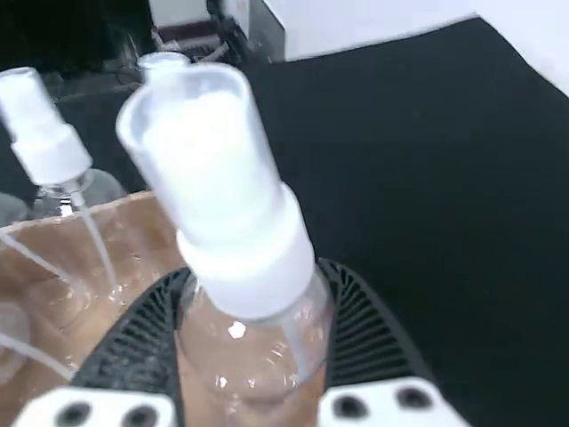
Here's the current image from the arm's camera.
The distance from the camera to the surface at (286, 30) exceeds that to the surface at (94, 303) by 28.0 inches.
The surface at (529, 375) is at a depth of 9.0 inches.
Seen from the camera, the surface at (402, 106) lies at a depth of 14.1 inches.
